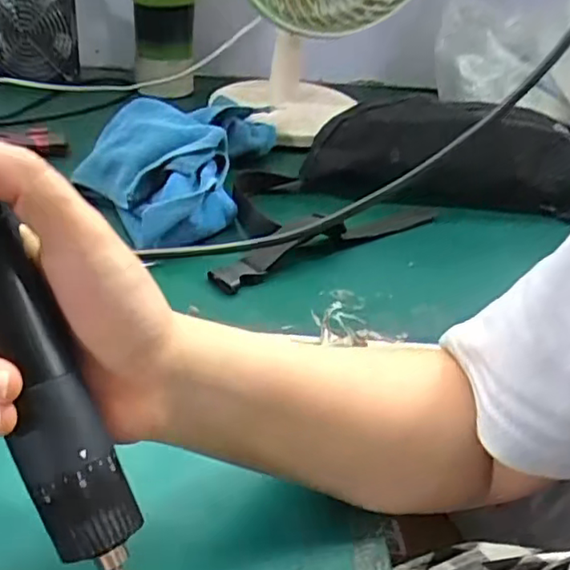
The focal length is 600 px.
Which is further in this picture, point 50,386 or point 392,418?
point 392,418

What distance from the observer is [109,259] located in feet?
0.674

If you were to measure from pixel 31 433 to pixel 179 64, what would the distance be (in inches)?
28.91

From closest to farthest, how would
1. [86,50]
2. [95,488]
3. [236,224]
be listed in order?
[95,488] → [236,224] → [86,50]

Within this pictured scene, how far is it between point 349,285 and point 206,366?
28.3 cm

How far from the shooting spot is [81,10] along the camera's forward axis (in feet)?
2.765

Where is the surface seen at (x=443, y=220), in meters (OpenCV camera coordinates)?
(0.151, -0.059, 0.630)

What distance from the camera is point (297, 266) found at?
51.8cm

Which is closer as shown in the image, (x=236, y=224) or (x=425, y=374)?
(x=425, y=374)

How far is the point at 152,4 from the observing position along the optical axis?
80.0cm

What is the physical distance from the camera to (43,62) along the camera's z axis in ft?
2.843

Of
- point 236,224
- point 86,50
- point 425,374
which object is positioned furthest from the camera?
point 86,50

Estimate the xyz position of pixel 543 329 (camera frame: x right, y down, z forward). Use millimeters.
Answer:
(110, 21, 278)

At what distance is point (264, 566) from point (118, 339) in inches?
5.80

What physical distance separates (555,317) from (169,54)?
70.7 cm

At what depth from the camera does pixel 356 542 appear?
0.300 meters

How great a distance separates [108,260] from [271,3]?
1.823 feet

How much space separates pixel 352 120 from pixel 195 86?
12.95 inches

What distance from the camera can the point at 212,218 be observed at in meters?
0.548

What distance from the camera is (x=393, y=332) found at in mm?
461

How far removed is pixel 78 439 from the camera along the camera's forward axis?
0.634ft

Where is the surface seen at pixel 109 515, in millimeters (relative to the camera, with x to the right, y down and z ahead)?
(-60, 80, 192)
